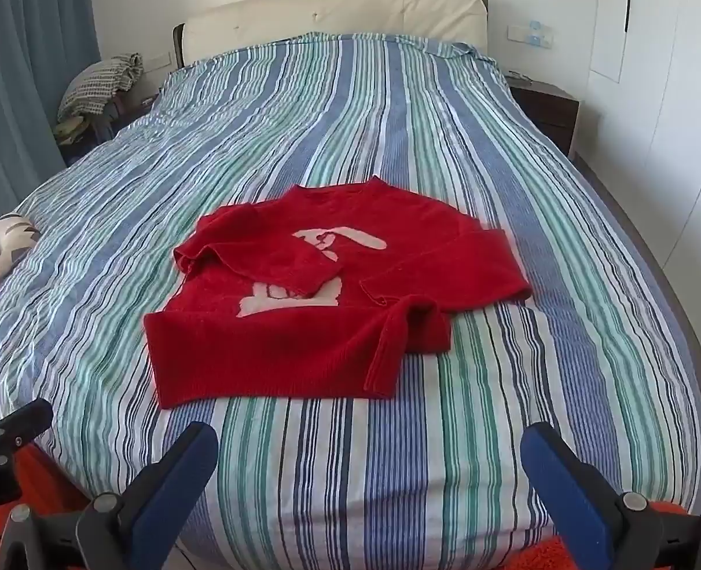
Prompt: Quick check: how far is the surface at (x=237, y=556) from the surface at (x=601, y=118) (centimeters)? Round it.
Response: 221 centimeters.

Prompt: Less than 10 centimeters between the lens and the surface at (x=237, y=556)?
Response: No.

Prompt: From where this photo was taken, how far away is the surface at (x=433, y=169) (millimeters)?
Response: 632 millimeters.

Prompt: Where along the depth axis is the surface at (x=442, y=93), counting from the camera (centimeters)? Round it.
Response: 109 centimeters.

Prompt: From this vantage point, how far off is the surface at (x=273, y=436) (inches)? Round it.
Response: 12 inches.

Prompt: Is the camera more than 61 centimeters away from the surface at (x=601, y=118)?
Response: Yes.

